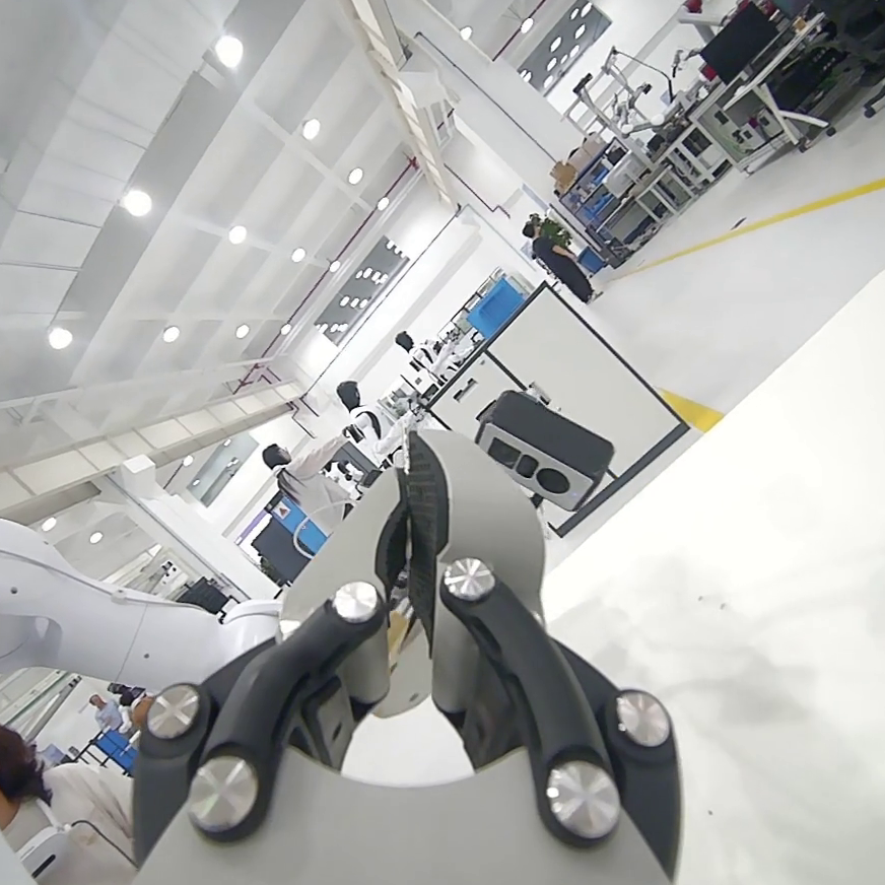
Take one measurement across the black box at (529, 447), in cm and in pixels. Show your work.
Real size ≈ 6.8 cm
Endpoints: (477, 417), (597, 487)
Size in the image = √((597 − 477)² + (487 − 417)²) = 139 px
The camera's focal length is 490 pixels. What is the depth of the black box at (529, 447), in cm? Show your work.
Distance from the camera = focal length × real size ÷ size in the image = 490 × 6.8 ÷ 139 = 24.0 cm
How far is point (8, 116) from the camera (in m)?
2.46
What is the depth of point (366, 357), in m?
5.66
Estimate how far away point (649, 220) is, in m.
5.04
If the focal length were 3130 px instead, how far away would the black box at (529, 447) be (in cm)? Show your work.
Distance from the camera = focal length × real size ÷ size in the image = 3130 × 6.8 ÷ 139 = 153.1 cm
